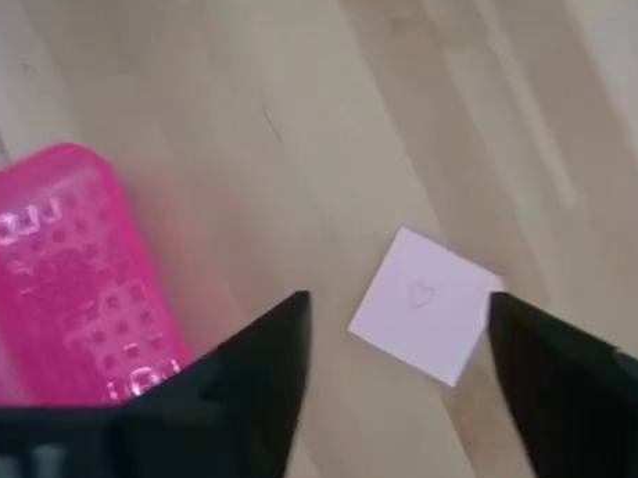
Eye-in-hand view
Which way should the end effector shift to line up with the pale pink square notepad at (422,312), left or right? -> The answer is right.
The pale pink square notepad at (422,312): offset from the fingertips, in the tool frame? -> You'd move 1.1 inches to the right, 3.5 inches down and 6.2 inches forward.
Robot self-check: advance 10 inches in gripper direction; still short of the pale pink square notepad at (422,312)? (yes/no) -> no
